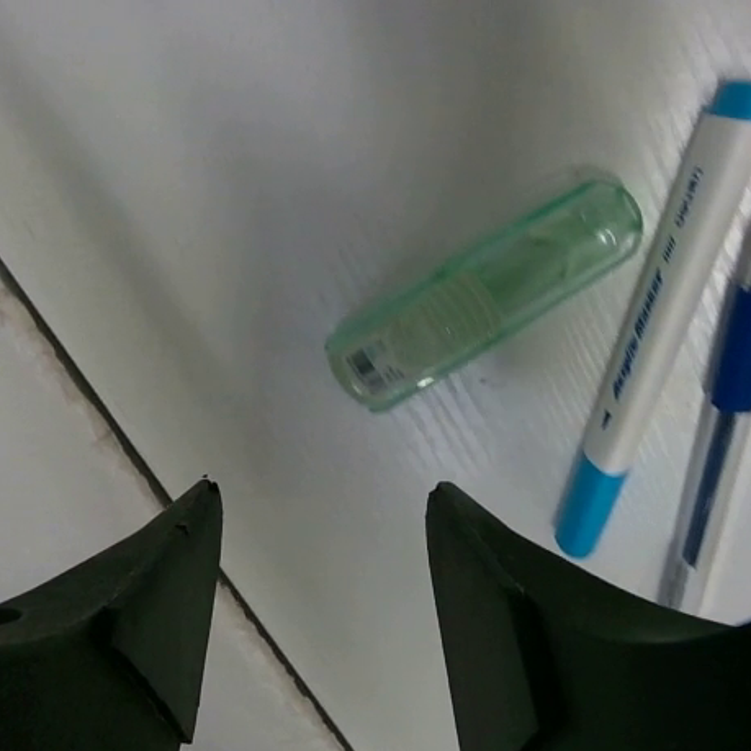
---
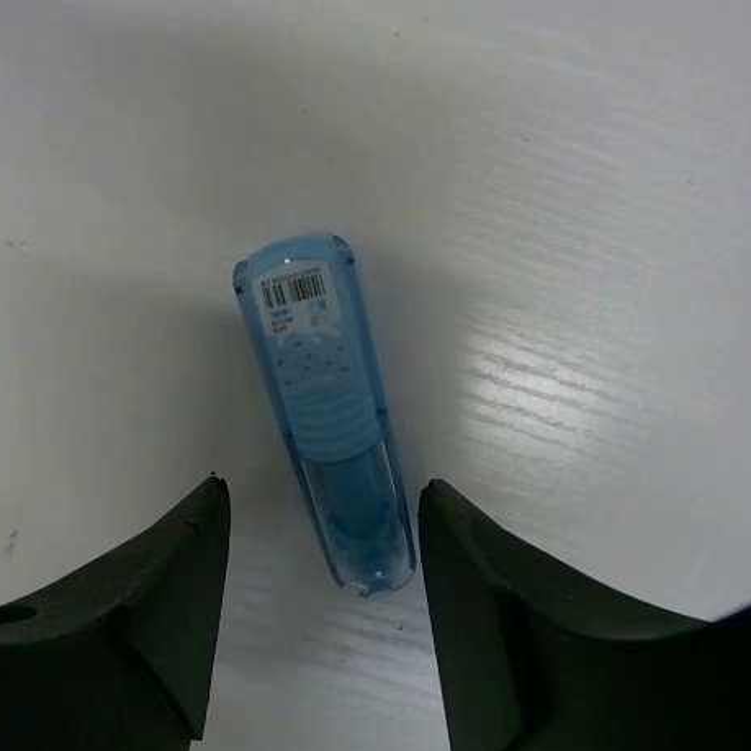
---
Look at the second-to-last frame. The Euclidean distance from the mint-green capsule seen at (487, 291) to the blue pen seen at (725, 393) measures 6 cm.
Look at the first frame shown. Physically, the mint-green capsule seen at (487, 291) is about 9 cm in length.
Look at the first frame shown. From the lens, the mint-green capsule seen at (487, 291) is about 16 cm away.
